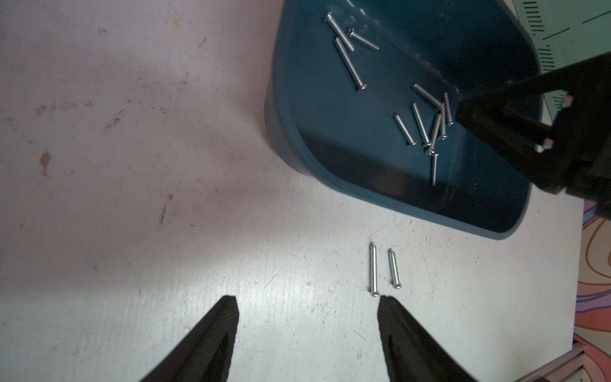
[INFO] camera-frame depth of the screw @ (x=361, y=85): 7.0 inches
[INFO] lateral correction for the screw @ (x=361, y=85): 1.8 inches right
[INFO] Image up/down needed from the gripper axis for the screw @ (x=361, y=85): up
